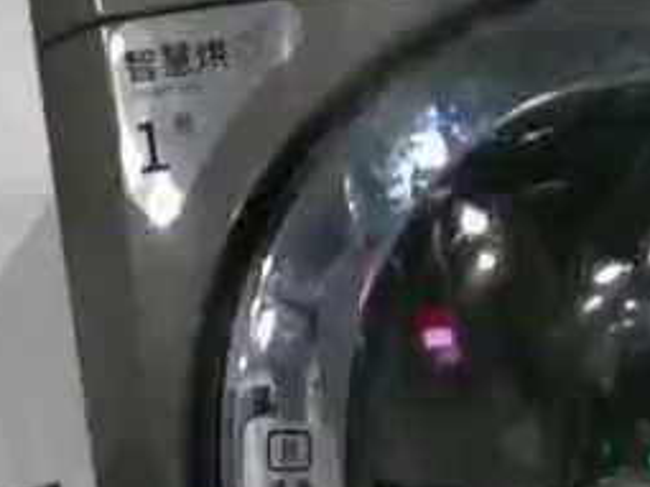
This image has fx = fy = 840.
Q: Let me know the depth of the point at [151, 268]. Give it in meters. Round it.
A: Somewhere near 0.51 meters.
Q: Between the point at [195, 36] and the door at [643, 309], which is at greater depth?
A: That's the door at [643, 309].
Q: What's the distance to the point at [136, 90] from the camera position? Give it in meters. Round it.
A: 0.52 meters.
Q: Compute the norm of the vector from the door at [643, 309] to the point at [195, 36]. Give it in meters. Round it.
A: approx 0.36 meters
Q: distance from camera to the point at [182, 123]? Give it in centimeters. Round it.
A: Around 52 centimeters.
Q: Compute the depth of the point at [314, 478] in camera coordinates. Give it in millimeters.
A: Looks like 456 millimeters.
